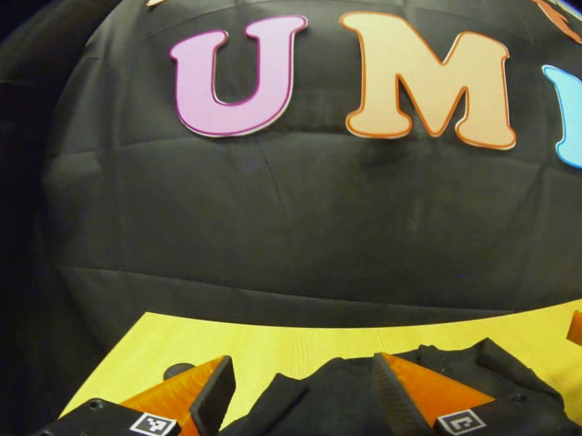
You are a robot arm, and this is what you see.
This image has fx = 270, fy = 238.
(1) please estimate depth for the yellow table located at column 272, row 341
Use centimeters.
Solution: 32.1 centimeters
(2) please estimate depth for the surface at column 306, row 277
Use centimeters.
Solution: 48.4 centimeters
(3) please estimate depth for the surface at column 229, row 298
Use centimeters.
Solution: 51.4 centimeters
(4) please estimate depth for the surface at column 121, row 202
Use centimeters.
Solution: 50.7 centimeters
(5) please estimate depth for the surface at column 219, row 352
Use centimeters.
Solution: 28.8 centimeters
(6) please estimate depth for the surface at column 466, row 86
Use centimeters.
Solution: 34.7 centimeters
